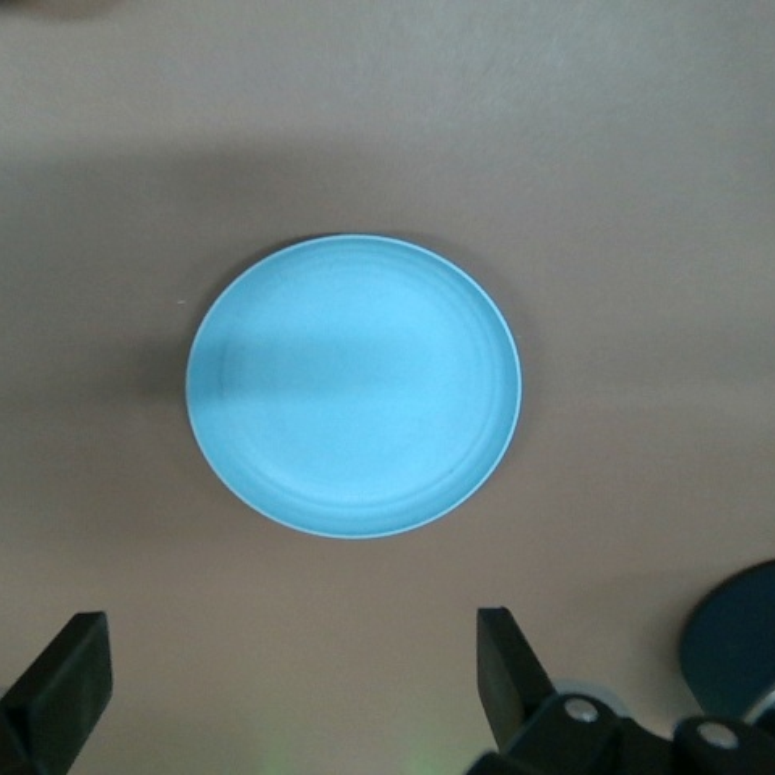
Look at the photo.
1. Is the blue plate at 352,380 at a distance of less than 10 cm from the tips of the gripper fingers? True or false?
False
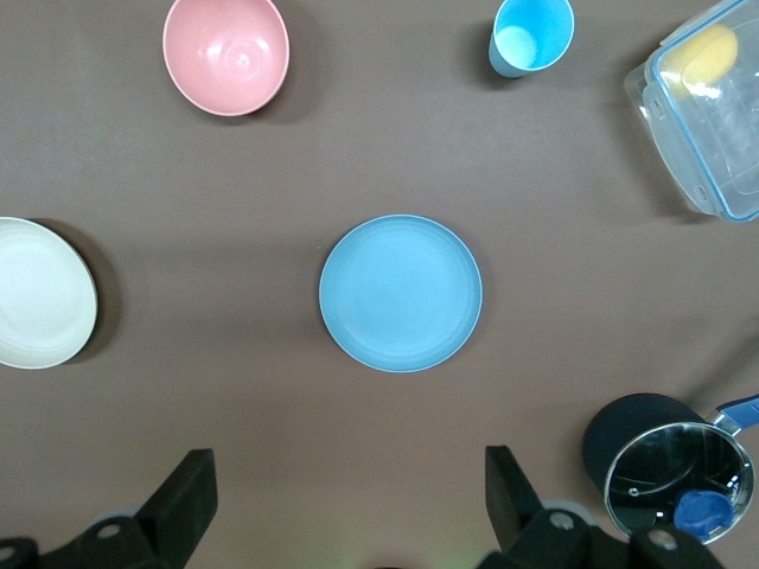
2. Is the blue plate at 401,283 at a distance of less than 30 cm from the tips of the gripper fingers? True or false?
False
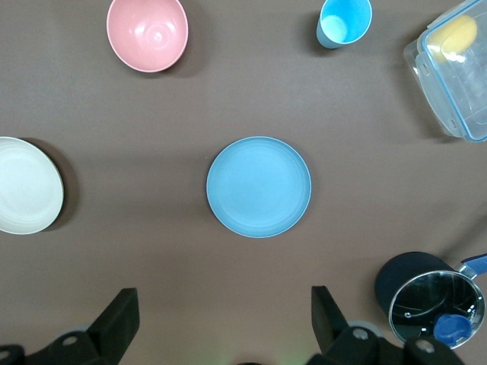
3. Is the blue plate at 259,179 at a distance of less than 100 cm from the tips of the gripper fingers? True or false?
True
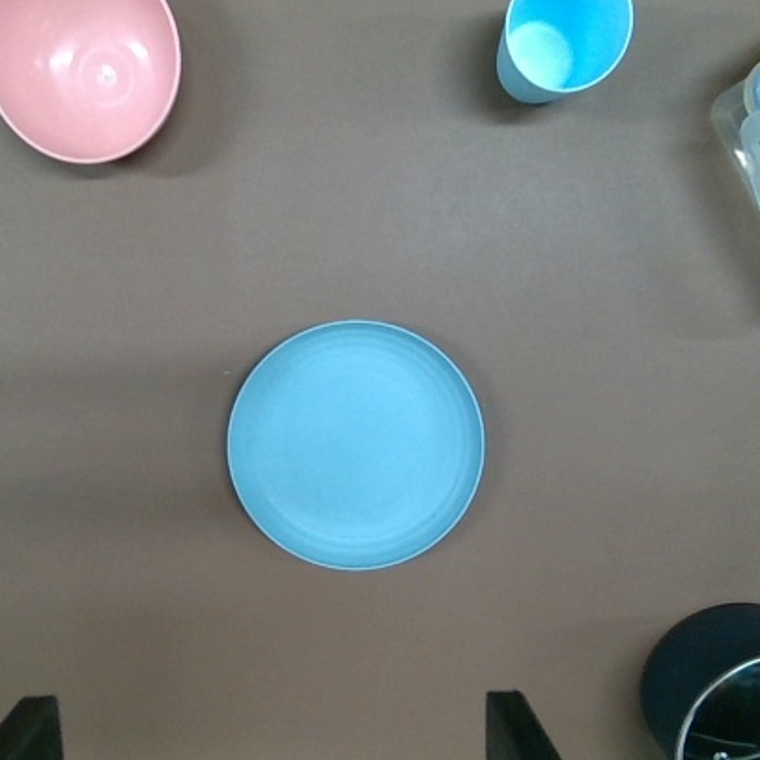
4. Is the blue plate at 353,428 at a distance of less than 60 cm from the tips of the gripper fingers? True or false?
True
